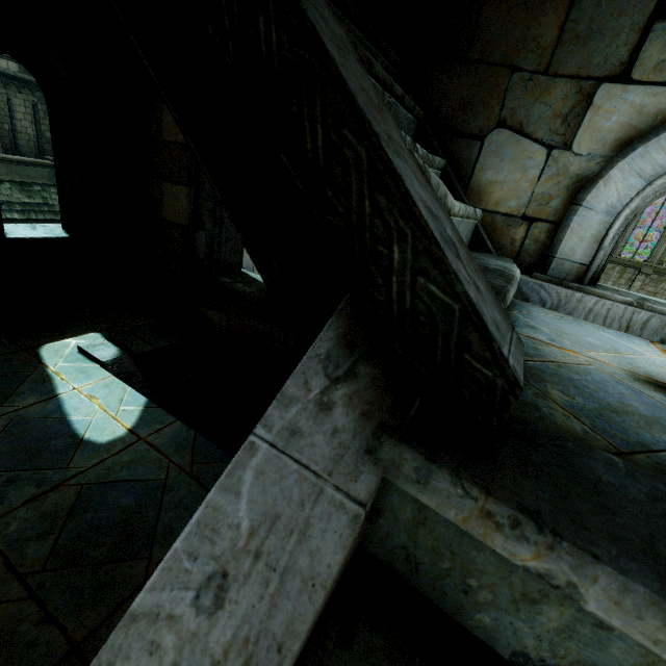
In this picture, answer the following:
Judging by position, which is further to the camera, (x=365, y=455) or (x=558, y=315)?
(x=558, y=315)

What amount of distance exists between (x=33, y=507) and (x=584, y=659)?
274 centimetres

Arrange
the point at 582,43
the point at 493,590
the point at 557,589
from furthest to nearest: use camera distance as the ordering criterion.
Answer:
the point at 582,43
the point at 493,590
the point at 557,589

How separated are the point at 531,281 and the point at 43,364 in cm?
432

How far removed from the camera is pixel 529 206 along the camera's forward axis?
246 cm

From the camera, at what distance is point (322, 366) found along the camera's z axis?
29.7 inches

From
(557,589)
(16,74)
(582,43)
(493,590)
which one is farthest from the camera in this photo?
(16,74)

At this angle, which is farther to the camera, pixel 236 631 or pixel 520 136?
pixel 520 136

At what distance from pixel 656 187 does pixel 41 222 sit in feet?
66.9

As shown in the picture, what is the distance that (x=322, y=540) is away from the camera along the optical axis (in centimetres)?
57

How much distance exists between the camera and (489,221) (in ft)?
8.55

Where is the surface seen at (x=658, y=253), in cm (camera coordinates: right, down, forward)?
(2171, -532, 2223)

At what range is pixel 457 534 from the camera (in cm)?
59

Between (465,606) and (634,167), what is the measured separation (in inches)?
107

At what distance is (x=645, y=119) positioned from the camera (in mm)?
2059

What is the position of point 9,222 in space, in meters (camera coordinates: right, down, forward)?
(-13.71, -4.70, 14.13)

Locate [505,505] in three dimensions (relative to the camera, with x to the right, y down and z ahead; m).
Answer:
(0.28, 0.28, 0.54)

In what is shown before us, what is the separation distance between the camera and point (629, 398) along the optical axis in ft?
3.85

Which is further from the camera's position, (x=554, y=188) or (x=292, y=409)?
(x=554, y=188)

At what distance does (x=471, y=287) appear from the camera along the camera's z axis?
24.8 inches

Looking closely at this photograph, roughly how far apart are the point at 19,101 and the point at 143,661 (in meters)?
24.6

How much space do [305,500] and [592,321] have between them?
2388 mm

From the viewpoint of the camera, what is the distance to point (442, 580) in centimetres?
63
